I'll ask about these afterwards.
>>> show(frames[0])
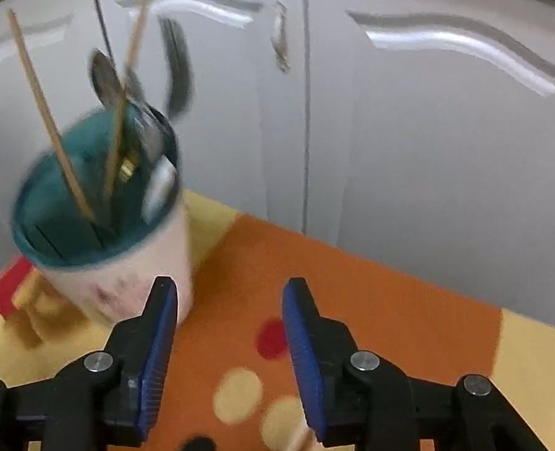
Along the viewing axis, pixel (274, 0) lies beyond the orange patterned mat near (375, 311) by 6.9 inches.
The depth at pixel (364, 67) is 19.2 inches.
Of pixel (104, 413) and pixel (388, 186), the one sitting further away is pixel (388, 186).
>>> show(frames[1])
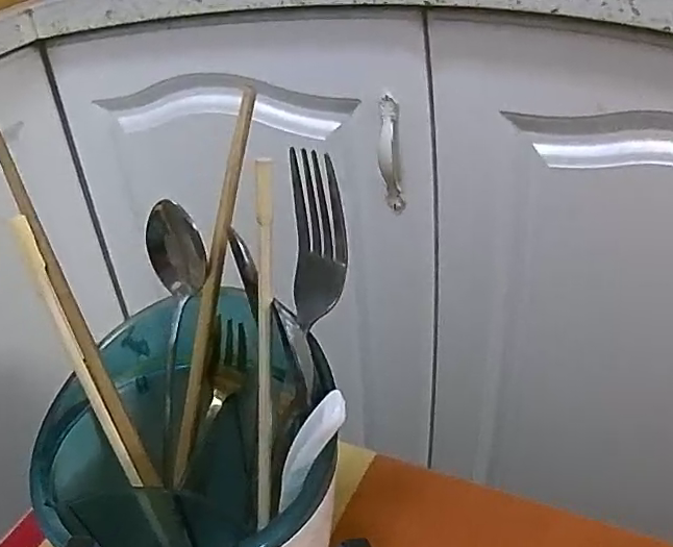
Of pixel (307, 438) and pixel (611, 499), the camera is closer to pixel (307, 438).
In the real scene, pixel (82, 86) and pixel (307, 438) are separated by 24.5 inches, point to point.
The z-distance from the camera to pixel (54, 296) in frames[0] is 11.9 inches.
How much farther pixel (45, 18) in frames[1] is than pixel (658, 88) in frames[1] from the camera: 7.3 inches.
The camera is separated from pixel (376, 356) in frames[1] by 28.3 inches.
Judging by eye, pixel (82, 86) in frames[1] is 27.2 inches from the camera.
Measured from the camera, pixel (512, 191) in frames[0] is 19.4 inches away.
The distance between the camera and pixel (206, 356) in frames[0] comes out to 10.7 inches.
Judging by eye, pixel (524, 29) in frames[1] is 18.4 inches from the camera.
